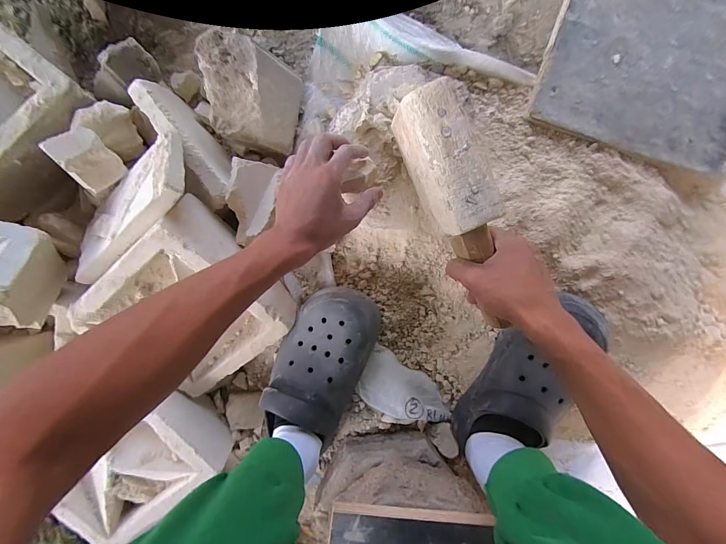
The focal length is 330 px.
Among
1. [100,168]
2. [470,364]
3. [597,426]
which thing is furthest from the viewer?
[470,364]

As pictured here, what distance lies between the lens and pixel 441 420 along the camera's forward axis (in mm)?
505

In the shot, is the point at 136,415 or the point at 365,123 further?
the point at 365,123

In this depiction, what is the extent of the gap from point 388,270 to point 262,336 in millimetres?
194

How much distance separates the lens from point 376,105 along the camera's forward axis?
15.95 inches

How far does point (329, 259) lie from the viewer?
47.7 cm

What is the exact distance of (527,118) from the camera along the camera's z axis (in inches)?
16.52

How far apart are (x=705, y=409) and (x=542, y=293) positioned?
39.5 cm

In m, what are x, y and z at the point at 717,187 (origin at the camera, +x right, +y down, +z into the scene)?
(0.462, -0.111, 0.436)

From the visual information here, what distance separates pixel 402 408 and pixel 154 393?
339mm

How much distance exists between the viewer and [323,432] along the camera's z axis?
420 mm

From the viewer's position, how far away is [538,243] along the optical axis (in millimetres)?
409

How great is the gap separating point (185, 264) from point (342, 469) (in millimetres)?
346

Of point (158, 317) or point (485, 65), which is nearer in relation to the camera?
point (158, 317)

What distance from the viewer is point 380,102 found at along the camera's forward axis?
0.40 meters

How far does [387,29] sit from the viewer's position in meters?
0.43

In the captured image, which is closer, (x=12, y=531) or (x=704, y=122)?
(x=12, y=531)

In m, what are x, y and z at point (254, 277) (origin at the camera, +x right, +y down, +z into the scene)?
(-0.095, 0.004, 0.293)

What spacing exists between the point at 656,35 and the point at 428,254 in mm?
375

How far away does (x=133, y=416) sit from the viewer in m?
0.22

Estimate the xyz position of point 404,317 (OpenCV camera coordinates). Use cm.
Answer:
(6.1, 6.6, 48.5)

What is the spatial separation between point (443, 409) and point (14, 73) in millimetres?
702

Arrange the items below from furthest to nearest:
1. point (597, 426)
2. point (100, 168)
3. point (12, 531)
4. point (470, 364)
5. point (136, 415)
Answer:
point (470, 364) > point (100, 168) > point (597, 426) > point (136, 415) > point (12, 531)
